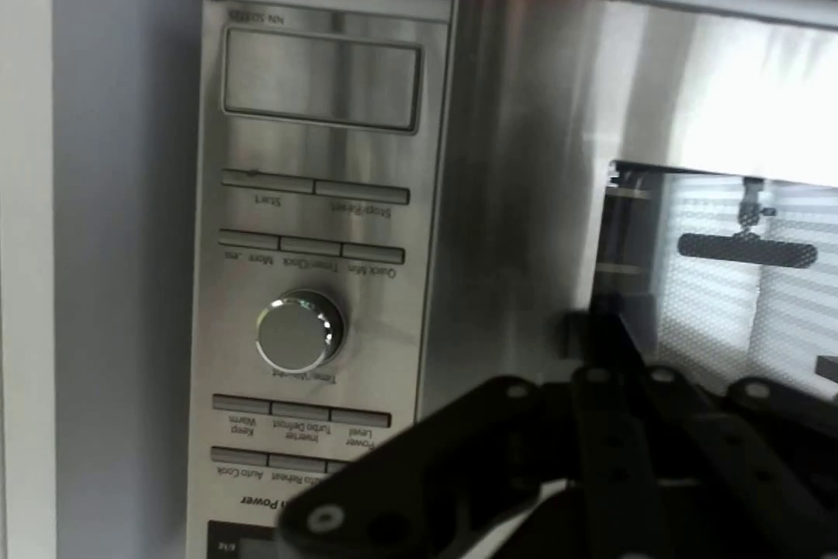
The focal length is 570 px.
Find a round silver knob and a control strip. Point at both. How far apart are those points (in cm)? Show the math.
Round silver knob: at (294, 336), depth ≈ 20.3 cm
Control strip: at (321, 155), depth ≈ 20.5 cm
Offset in the image plane ≈ 6.6 cm
Depth offset = 20.5 - 20.3 = 0.2 cm
Total distance = sqrt(offset in the image plane^2 + depth offset^2) = sqrt(6.6^2 + 0.2^2) = 6.6 cm
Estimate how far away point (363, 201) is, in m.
0.208
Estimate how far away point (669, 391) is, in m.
0.118
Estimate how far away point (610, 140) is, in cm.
20.5
